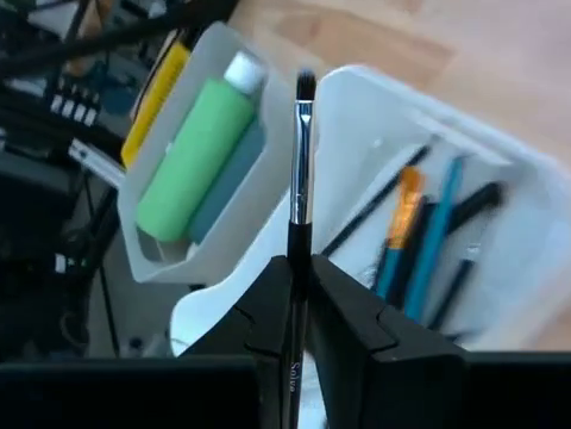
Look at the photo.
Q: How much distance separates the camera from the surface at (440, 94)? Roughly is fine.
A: Around 25 cm.
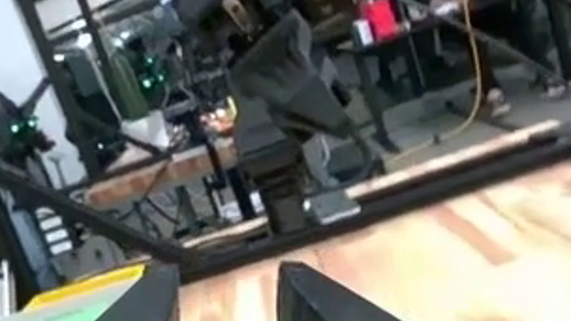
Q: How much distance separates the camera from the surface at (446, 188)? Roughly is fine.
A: Around 81 cm.
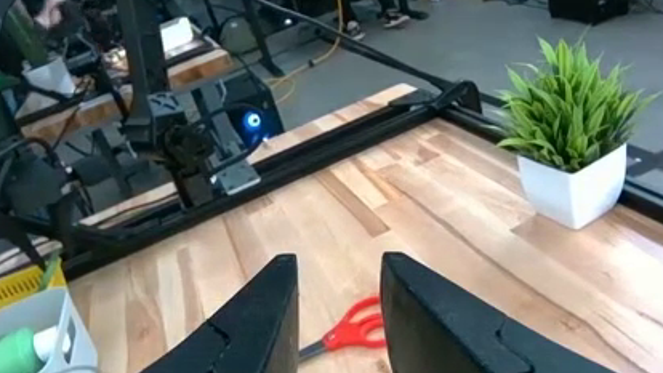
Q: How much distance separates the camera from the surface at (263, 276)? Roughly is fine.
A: Around 9 cm.
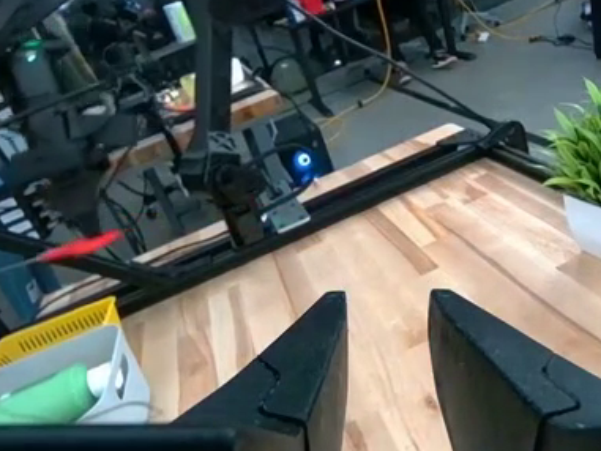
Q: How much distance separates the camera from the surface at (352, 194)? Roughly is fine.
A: Around 79 cm.
